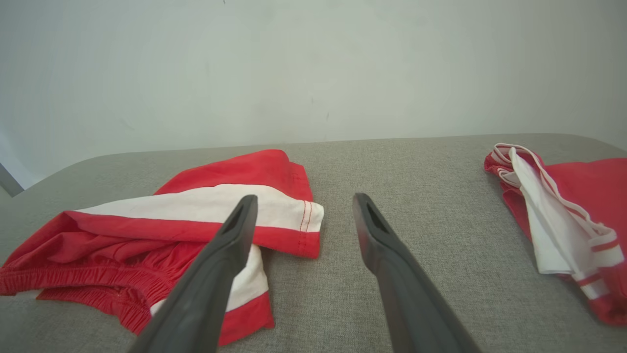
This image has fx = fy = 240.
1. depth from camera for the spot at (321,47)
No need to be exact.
Around 0.47 m.
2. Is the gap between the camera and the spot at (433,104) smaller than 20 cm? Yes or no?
no
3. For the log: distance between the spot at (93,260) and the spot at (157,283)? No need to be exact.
0.07 m or so.
